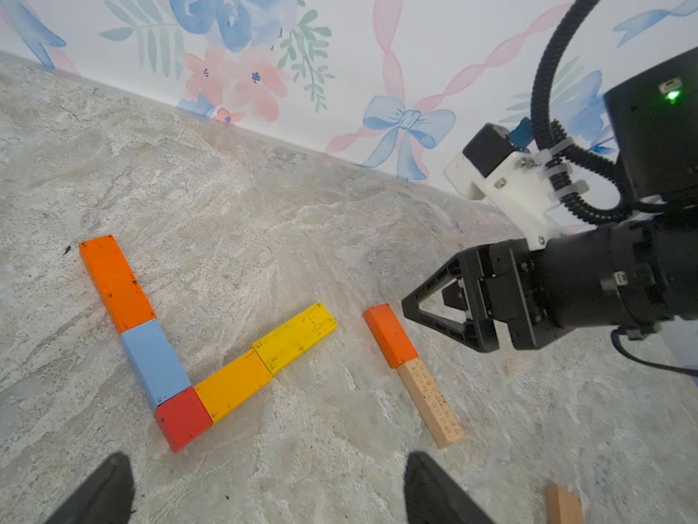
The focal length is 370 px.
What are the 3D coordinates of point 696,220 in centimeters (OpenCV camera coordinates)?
(17.3, -2.1, 23.2)

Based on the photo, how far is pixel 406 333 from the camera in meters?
0.429

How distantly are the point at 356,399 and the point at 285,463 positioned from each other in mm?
90

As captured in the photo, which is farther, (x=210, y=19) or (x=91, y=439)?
(x=210, y=19)

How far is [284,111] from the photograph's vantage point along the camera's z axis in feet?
1.745

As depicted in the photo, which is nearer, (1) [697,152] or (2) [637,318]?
(1) [697,152]

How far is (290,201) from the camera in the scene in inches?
18.08

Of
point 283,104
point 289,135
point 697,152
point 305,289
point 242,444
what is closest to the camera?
point 697,152

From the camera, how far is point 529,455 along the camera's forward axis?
41.7 centimetres

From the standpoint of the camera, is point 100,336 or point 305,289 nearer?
point 100,336

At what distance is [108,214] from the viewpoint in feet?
1.039

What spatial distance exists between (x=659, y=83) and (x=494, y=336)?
0.500 ft

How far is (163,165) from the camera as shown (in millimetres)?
388

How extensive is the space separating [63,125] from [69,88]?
0.229ft

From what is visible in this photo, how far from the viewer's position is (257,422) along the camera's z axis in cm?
28.5

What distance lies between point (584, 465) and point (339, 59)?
0.521 metres

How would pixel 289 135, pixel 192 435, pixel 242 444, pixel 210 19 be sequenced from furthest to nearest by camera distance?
pixel 289 135
pixel 210 19
pixel 242 444
pixel 192 435

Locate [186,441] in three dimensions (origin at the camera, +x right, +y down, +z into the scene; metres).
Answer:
(-0.112, 0.117, 0.238)

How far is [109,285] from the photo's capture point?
0.874 ft

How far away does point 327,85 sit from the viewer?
520 mm

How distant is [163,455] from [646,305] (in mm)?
306

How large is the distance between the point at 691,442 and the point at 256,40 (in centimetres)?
73.2

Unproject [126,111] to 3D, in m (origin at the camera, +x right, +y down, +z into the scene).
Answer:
(-0.274, -0.174, 0.406)
